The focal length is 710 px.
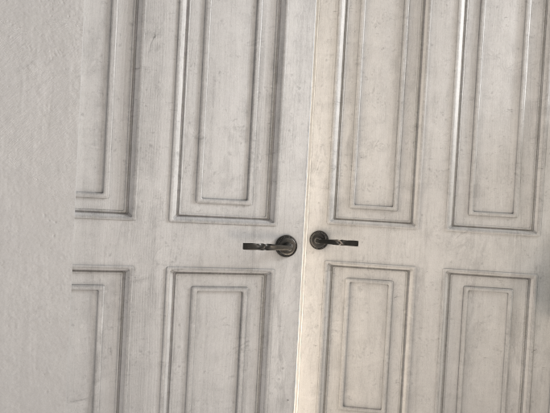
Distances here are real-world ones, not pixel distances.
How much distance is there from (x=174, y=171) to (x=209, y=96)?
0.29m

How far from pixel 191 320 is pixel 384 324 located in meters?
0.88

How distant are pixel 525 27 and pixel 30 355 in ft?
7.31

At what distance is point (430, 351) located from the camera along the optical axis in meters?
2.92

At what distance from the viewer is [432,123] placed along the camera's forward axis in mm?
2906

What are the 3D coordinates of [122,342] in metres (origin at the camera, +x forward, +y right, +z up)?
(2.47, -0.52, -0.46)

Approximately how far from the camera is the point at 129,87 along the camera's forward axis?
96.6 inches

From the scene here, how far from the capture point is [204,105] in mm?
2505

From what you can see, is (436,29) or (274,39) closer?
(274,39)

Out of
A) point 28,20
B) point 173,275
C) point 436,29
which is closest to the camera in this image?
point 28,20

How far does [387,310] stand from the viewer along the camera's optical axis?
9.70 ft

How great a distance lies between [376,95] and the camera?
297 cm

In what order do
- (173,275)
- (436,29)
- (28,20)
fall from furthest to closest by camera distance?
(436,29) > (173,275) > (28,20)

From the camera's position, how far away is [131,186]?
2.46 meters

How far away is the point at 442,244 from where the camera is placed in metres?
2.90

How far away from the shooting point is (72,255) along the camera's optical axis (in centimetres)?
239

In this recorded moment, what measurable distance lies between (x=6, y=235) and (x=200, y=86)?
2.64 feet

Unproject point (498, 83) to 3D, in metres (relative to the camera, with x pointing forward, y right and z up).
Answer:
(2.88, 0.91, 0.51)

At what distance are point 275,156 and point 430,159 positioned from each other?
2.37ft

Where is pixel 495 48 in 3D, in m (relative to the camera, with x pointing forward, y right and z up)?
(2.88, 0.90, 0.65)

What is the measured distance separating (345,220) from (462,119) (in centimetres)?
64

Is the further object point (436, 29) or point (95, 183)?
point (436, 29)

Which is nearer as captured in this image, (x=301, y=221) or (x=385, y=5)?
(x=301, y=221)
